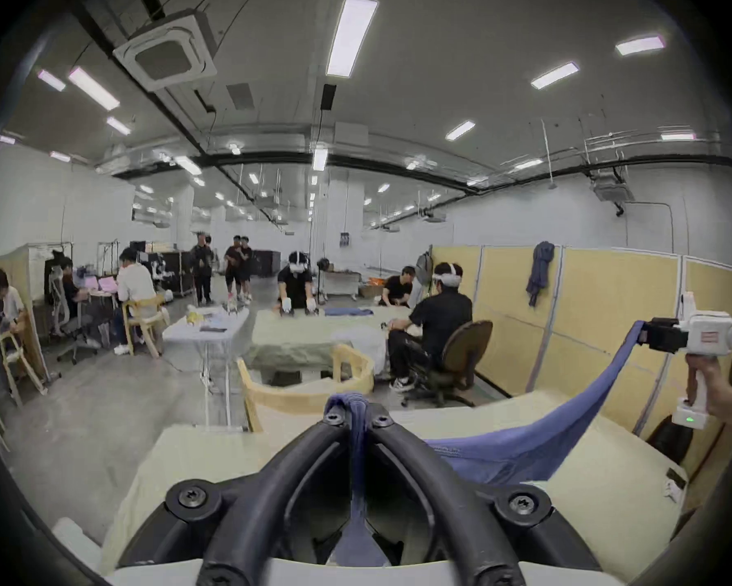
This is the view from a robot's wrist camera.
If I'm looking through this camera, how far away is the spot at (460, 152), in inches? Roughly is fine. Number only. 268
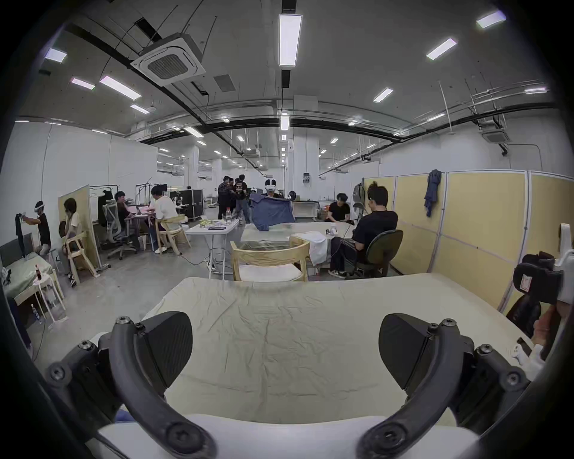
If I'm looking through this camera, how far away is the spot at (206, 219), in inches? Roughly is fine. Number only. 64
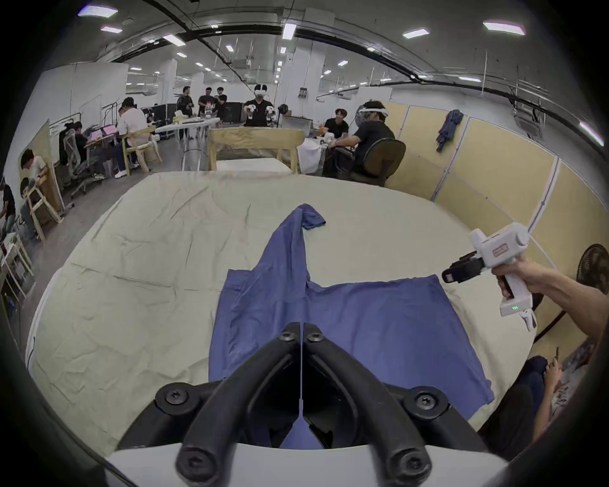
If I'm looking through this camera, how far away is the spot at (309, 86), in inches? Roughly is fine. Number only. 173
